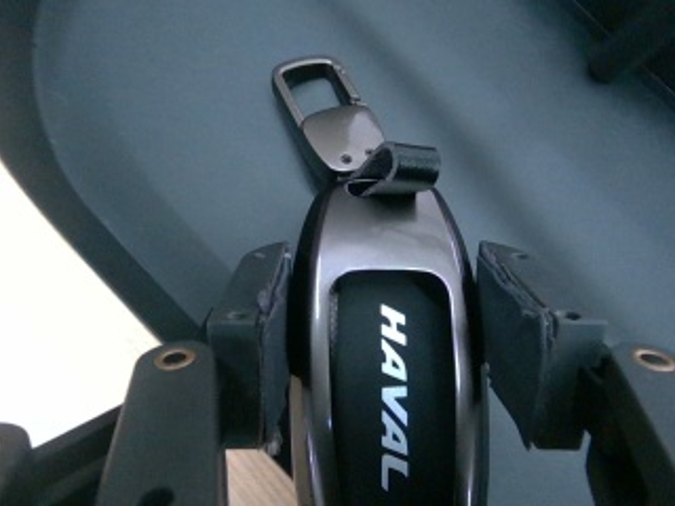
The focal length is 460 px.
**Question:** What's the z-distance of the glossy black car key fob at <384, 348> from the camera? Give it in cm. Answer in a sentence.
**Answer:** From the look of it, the glossy black car key fob at <384, 348> is 8.4 centimeters from the camera.

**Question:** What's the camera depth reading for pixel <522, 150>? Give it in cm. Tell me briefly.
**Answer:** Along the camera's viewing axis, pixel <522, 150> is 13.6 centimeters out.

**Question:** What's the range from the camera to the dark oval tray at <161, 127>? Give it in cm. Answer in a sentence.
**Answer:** The depth at the dark oval tray at <161, 127> is 13.6 centimeters.

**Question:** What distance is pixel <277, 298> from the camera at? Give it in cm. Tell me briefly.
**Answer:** Measured from the camera, pixel <277, 298> is 8.2 centimeters away.

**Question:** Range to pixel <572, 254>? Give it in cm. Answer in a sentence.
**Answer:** Relative to the camera, pixel <572, 254> sits at a depth of 13.3 centimeters.

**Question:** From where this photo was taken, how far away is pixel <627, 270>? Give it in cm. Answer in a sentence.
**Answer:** From the look of it, pixel <627, 270> is 13.2 centimeters from the camera.

